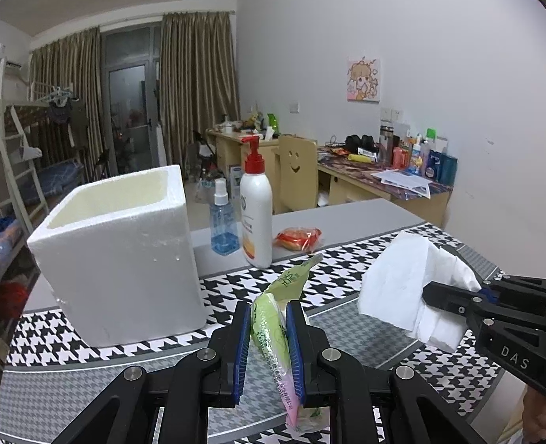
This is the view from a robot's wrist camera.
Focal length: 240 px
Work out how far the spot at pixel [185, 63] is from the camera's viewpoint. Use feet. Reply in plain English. The camera sees the spot at pixel [185, 63] at a depth of 9.4ft.
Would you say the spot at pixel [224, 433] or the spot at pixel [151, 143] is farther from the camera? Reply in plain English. Of the spot at pixel [224, 433] and the spot at pixel [151, 143], the one sitting further away is the spot at pixel [151, 143].
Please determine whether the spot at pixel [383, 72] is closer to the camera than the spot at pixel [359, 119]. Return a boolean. True
